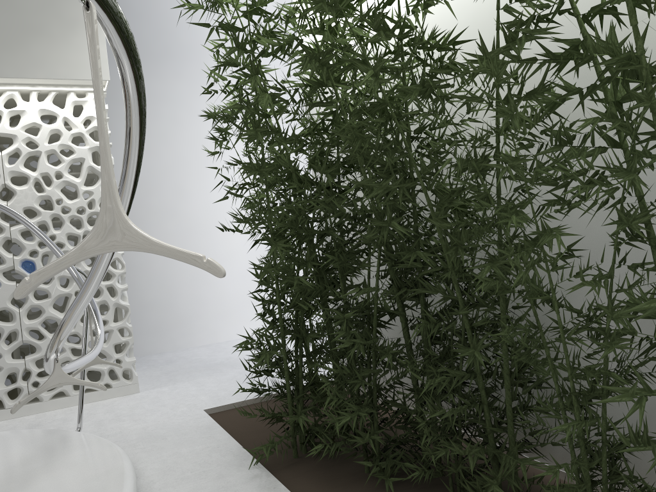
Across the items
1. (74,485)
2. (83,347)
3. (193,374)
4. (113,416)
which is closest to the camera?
(74,485)

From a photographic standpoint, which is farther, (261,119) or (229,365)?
(229,365)

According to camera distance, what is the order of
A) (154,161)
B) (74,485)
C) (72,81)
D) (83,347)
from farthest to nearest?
1. (154,161)
2. (72,81)
3. (83,347)
4. (74,485)

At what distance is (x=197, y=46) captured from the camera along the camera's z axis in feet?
28.1

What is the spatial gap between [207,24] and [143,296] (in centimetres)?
557

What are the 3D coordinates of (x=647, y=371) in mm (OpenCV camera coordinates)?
(1435, 562, 2547)

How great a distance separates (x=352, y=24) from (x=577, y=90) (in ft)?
5.60

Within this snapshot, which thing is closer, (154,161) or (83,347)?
(83,347)

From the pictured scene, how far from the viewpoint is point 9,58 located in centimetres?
510

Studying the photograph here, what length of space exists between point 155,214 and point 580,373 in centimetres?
694

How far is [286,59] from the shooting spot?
918 centimetres

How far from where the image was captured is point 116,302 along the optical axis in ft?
19.0

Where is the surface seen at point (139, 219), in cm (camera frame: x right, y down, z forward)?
(-269, -38, 810)

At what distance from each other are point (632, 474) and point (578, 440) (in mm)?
225

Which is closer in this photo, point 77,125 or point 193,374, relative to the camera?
point 77,125

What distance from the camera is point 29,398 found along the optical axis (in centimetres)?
254

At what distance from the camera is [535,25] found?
232 centimetres

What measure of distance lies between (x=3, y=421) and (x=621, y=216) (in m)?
5.57

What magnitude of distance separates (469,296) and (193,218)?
20.7 ft

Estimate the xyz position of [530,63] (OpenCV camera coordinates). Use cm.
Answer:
(78, -70, 218)

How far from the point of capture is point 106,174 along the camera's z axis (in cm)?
110

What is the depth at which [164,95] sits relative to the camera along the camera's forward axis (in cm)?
832

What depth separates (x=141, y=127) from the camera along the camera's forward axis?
166cm
